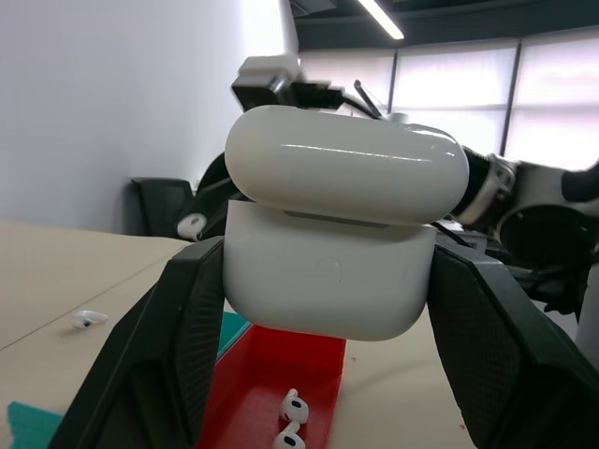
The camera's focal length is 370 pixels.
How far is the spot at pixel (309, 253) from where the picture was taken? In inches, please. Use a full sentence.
Seen from the camera, the spot at pixel (309, 253) lies at a depth of 3.4in.
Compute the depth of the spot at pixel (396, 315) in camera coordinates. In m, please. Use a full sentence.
The spot at pixel (396, 315) has a depth from the camera of 0.085m.
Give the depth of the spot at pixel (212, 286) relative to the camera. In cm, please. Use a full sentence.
The camera sees the spot at pixel (212, 286) at a depth of 8.3cm.
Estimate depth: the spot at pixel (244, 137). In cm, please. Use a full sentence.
The spot at pixel (244, 137) has a depth from the camera of 7.7cm.
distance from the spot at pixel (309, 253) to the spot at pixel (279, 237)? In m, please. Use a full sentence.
The spot at pixel (309, 253) and the spot at pixel (279, 237) are 0.008m apart.
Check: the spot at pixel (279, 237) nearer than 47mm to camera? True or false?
false
